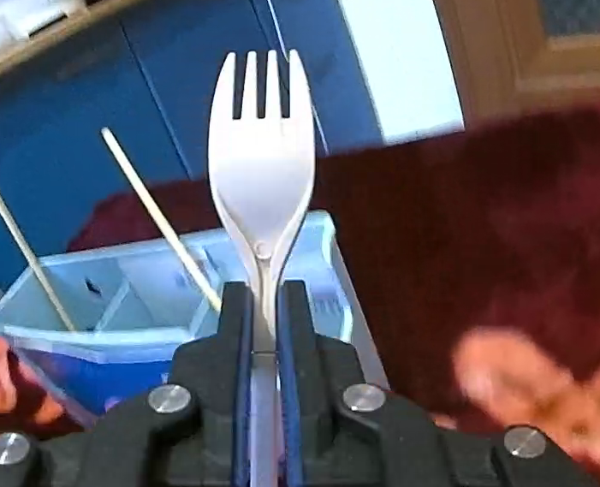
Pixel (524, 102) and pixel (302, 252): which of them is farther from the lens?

pixel (524, 102)

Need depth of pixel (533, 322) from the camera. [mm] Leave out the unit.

271

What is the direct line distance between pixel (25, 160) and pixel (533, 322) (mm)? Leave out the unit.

761

